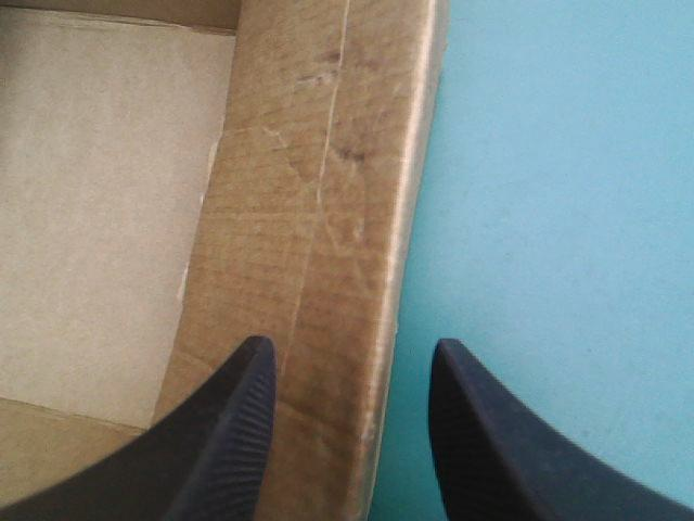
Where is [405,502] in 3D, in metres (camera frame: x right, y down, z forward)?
(0.023, 0.104, 0.210)

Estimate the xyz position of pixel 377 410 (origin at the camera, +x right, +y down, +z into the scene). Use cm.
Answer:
(0.7, 3.7, 11.5)

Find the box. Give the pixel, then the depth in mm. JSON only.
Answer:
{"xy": [326, 217], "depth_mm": 136}

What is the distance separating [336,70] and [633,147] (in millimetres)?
142

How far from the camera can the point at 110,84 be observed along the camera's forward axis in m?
0.25

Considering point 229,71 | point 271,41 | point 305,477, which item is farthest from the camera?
point 229,71

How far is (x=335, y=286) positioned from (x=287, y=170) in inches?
1.70

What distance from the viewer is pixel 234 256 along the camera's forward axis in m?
0.17

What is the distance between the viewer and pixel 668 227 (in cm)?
21.4

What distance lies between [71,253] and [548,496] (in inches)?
8.98

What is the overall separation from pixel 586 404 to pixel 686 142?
0.11m

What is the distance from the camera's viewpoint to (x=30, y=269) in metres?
0.24

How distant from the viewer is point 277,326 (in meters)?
0.14

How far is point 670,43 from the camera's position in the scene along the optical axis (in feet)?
0.74

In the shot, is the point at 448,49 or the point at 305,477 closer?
the point at 305,477

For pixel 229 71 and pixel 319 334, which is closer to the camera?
pixel 319 334

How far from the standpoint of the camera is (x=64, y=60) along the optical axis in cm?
25.4

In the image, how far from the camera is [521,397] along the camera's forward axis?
211 mm
